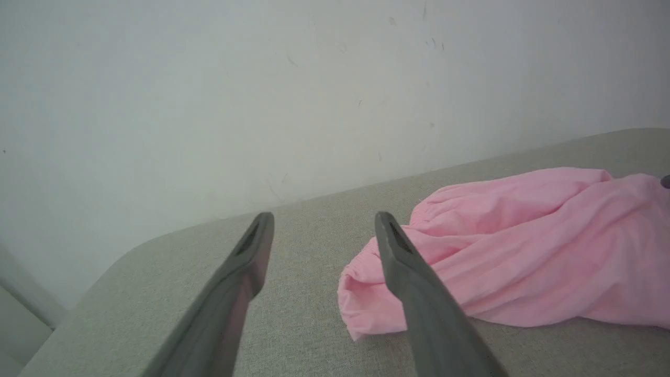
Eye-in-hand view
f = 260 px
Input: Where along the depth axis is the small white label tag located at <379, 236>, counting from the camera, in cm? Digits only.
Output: not in this picture
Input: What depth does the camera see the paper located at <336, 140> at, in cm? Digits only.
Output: not found
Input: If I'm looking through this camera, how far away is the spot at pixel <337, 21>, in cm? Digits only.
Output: 46.5
